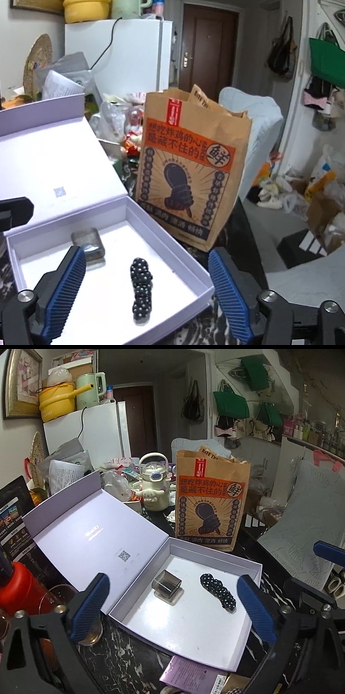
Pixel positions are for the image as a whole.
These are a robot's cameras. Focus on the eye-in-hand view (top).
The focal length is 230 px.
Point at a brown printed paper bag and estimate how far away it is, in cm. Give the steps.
Location: (189, 165)
Opposite edges: (139, 158), (242, 176)
Span in pixels = √((242 - 139)² + (176 - 158)²) = 105 px
Actual span ≈ 16.0 cm
Distance = focal length × actual span / span in pixels = 230 × 16.0 / 105 = 35.0 cm
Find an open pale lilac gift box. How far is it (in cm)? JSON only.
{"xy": [200, 275], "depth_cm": 28.5}
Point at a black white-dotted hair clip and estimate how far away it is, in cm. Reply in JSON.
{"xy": [140, 284], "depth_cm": 29.0}
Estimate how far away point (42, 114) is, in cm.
42.2
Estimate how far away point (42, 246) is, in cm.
34.4
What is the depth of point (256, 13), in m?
2.203
